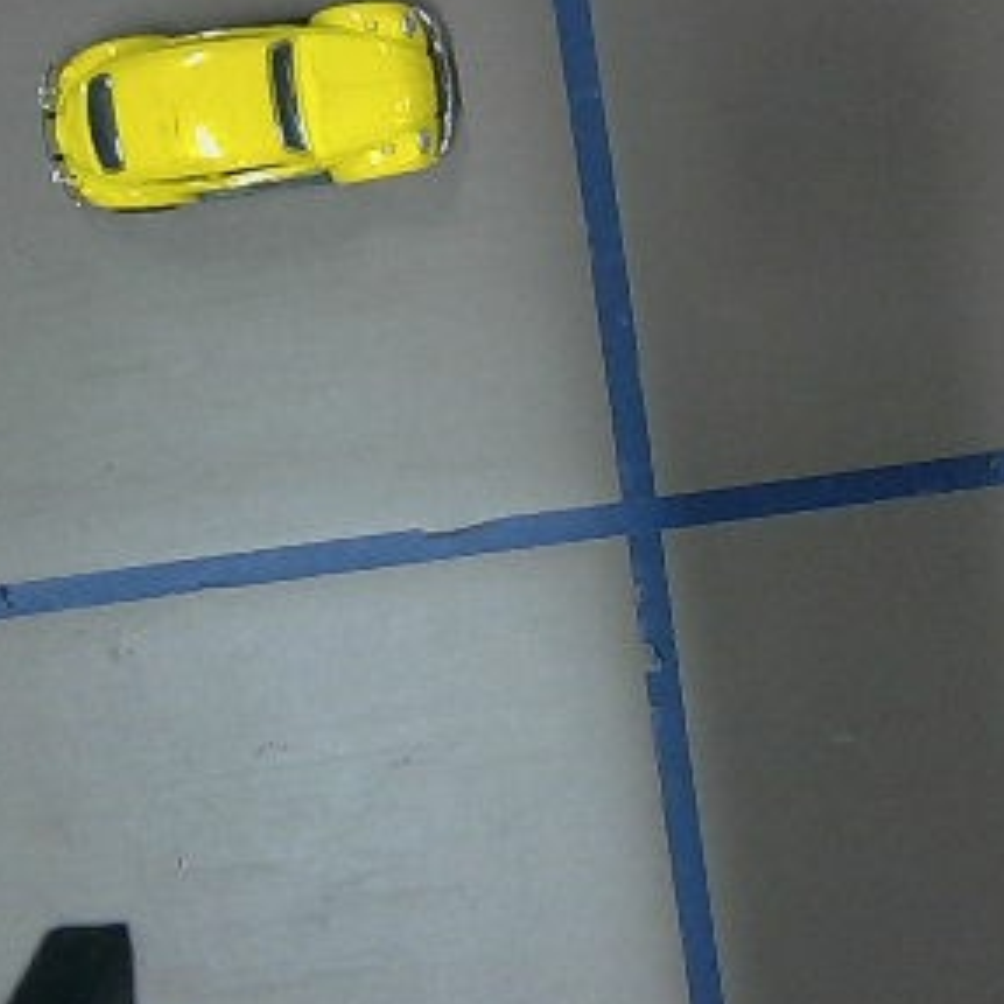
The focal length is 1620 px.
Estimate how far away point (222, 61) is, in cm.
43.1
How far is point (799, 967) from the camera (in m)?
0.489
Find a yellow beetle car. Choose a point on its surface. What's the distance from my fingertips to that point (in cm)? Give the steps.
Where the fingertips would meet: pixel (617, 964), depth ≈ 16.0 cm
Yellow beetle car: pixel (348, 96), depth ≈ 43.2 cm
Ahead = object depth − fingertip depth = 43.2 − 16.0 = 27.2 cm
Right of the fingertips ≈ -5.2 cm
Down from the fingertips ≈ -13.3 cm
Straight-line distance = √(ahead² + right² + down²) = √(27.2² + (-5.2)² + (-13.3)²) = 30.7 cm
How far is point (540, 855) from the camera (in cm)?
48.8
